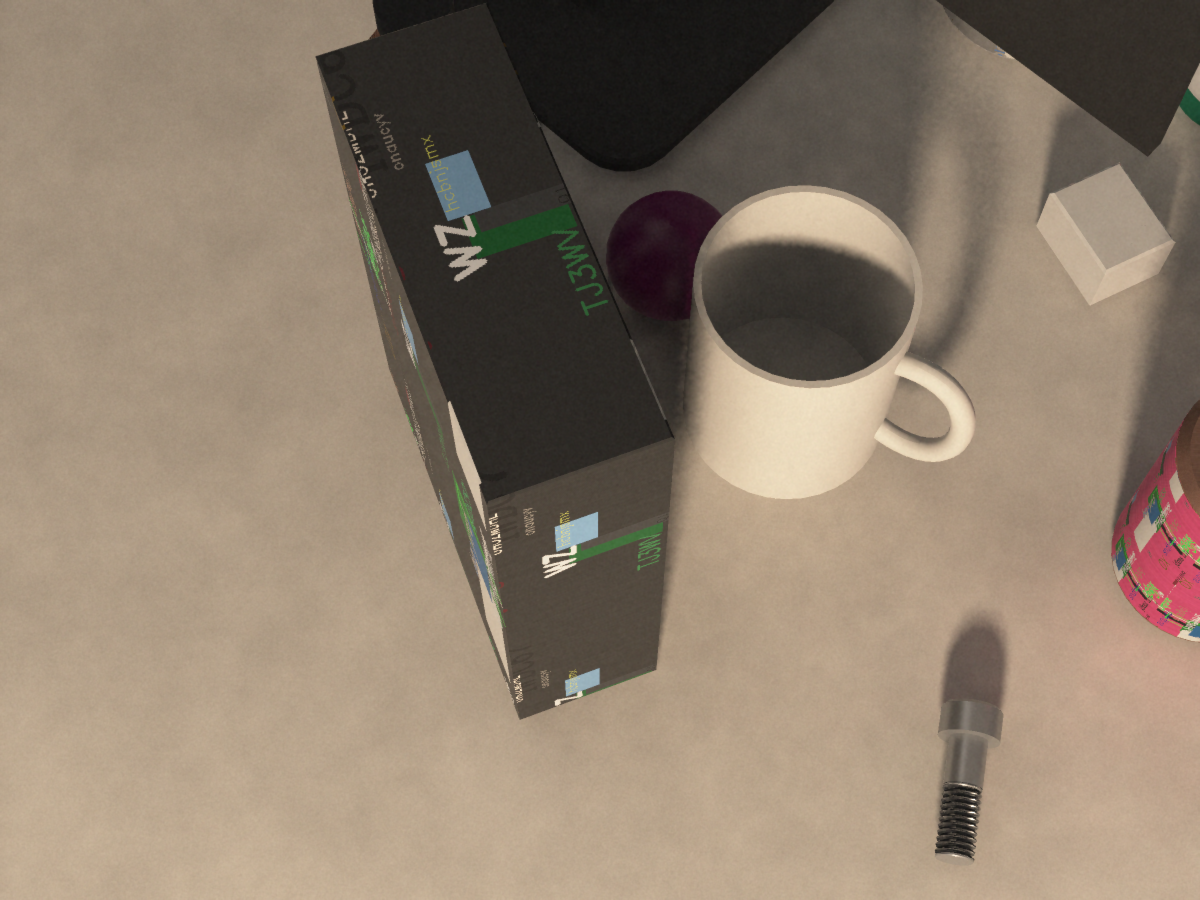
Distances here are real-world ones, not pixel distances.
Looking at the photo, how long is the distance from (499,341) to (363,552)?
250 mm

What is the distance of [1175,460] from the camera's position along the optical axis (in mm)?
726

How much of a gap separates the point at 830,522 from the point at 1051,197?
177 millimetres

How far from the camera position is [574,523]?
0.617 metres

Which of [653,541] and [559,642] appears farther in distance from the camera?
[559,642]

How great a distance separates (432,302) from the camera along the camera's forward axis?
602 millimetres

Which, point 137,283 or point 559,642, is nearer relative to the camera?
point 559,642

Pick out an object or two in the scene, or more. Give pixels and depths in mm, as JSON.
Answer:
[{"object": "box", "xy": [507, 355], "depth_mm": 595}, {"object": "bolt", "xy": [964, 774], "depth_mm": 766}]

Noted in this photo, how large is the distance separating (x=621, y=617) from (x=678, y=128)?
27.4cm

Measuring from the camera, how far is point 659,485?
0.614 metres

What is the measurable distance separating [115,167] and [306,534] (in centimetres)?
20.7

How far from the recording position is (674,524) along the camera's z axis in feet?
2.720

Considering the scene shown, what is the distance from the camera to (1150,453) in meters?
0.841

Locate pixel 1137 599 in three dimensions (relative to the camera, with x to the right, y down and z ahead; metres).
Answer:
(0.221, 0.062, 0.802)

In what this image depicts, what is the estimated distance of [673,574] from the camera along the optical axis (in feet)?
2.691

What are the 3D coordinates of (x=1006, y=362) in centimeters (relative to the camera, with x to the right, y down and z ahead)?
(17.9, -3.9, 85.9)

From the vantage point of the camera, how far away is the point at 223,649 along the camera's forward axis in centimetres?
80.8

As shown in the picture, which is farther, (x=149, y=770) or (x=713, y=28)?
(x=713, y=28)
